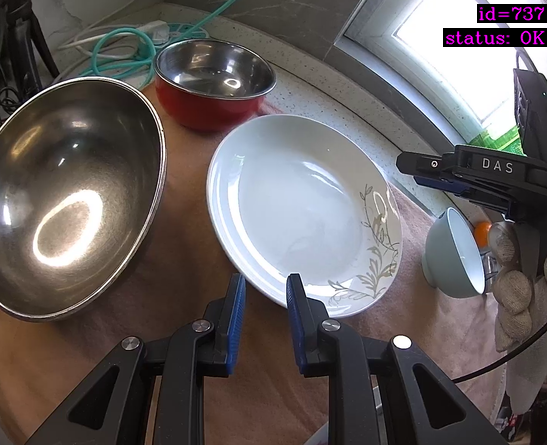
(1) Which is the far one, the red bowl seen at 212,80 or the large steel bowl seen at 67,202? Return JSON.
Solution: {"answer": "red bowl"}
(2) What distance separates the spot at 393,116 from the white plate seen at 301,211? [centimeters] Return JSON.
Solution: {"answer_cm": 28.7}
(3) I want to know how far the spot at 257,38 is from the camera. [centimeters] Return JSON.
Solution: {"answer_cm": 31.0}
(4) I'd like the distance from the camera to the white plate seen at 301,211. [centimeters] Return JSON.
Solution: {"answer_cm": 20.2}
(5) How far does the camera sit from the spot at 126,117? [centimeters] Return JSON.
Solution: {"answer_cm": 10.9}
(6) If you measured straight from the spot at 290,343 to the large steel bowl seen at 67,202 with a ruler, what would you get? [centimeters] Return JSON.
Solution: {"answer_cm": 20.0}
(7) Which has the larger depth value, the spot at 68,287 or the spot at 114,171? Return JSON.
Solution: {"answer": "spot at 114,171"}
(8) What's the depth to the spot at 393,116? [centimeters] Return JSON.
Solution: {"answer_cm": 34.0}
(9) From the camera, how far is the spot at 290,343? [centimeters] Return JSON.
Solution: {"answer_cm": 15.8}
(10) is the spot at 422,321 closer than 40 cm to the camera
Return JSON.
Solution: {"answer": true}
